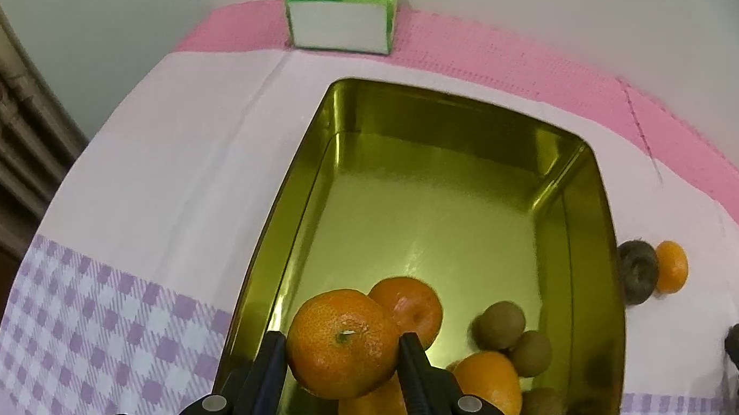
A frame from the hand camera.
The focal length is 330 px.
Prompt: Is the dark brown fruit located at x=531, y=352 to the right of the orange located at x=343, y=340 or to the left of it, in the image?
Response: right

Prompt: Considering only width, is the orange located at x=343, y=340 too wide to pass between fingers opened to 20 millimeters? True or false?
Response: true

